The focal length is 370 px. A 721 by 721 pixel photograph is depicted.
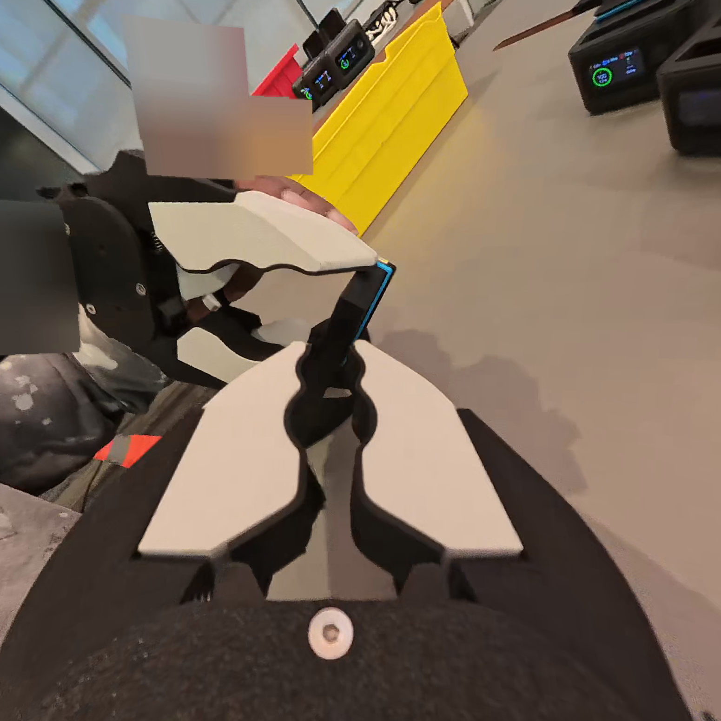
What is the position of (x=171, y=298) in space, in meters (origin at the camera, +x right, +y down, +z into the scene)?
(-0.094, -0.030, 0.177)

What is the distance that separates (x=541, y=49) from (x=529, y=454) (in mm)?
487

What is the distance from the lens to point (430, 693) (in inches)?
1.73

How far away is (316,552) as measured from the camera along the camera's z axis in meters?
0.221

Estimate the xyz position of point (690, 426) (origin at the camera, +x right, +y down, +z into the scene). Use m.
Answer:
(0.121, 0.025, 0.150)

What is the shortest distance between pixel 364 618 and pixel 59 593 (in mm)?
47

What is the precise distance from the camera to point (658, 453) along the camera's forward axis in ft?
0.493

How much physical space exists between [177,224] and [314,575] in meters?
0.196

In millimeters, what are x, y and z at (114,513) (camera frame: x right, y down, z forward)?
(-46, 29, 64)

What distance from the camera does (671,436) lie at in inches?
5.96

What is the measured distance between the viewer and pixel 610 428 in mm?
165

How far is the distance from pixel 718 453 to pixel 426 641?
5.76 inches

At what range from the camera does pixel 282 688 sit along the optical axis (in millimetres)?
43

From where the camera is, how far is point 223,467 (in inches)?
2.97

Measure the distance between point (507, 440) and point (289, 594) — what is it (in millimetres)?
152

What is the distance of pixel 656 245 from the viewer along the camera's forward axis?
0.675ft

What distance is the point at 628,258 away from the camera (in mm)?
212
